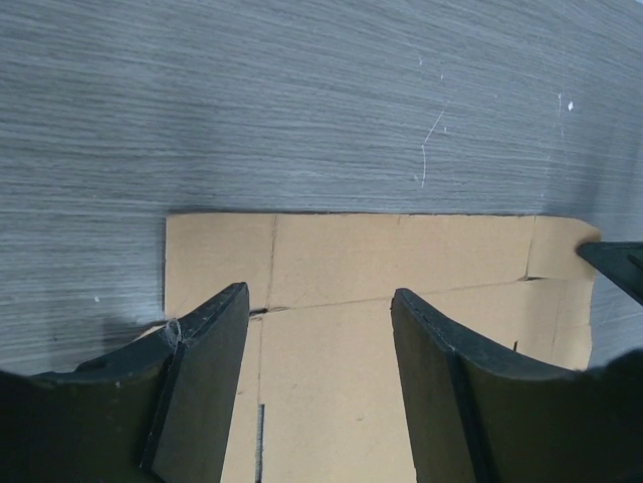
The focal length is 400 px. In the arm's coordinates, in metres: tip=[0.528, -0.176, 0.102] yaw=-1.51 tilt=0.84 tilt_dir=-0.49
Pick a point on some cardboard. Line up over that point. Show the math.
Cardboard: at (507, 276)
Where the gripper would land: (241, 248)
Error right in the image ≈ 0.242 m
Error up in the image ≈ -0.048 m
Image right, in the arm's axes = (cos(yaw), sin(yaw)) = (cos(-1.51), sin(-1.51)) = (0.061, -0.998)
Image up, in the arm's axes = (-sin(yaw), cos(yaw)) = (0.998, 0.061)
Move = error right * image right + error up * image up = 0.242 * (0.061, -0.998) + (-0.048) * (0.998, 0.061) = (-0.033, -0.244) m
Target = tip + move = (0.528, -0.176) + (-0.033, -0.244) = (0.495, -0.420) m
Length of the move = sqrt((-0.033)^2 + (-0.244)^2) = 0.246 m
Already lined up (within 0.02 m)? 0.246 >= 0.02, so no
